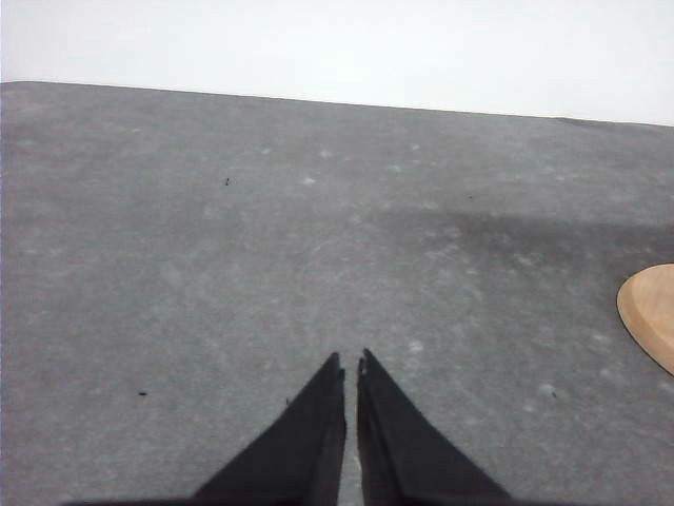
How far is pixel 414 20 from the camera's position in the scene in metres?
0.647

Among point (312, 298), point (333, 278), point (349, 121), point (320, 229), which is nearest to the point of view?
point (312, 298)

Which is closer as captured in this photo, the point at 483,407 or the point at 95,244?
the point at 483,407

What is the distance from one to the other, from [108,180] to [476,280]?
0.335m

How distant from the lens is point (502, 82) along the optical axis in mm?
697

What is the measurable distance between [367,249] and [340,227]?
3.8 centimetres

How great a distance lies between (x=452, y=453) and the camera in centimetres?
8.1

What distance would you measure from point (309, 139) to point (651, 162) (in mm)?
429

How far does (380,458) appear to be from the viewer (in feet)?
0.267

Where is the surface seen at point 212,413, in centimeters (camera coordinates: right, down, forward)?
(-6.9, 8.1, 24.0)

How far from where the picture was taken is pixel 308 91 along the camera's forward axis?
69.0cm

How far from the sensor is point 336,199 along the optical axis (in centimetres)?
44.7

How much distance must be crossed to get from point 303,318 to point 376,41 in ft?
1.604

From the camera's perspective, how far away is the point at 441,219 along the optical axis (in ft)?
1.418

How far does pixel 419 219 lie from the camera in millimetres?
429

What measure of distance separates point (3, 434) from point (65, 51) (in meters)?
0.598

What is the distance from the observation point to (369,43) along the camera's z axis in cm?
66.0

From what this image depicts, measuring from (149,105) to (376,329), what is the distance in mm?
478

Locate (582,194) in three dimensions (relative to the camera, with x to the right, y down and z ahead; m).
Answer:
(0.244, -0.061, 0.506)

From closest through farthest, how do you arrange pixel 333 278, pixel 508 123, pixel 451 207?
pixel 333 278, pixel 451 207, pixel 508 123

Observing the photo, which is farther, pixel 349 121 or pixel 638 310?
pixel 349 121

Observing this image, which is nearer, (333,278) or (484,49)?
(333,278)

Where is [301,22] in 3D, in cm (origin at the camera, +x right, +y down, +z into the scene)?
(-6.5, -30.6, 64.1)
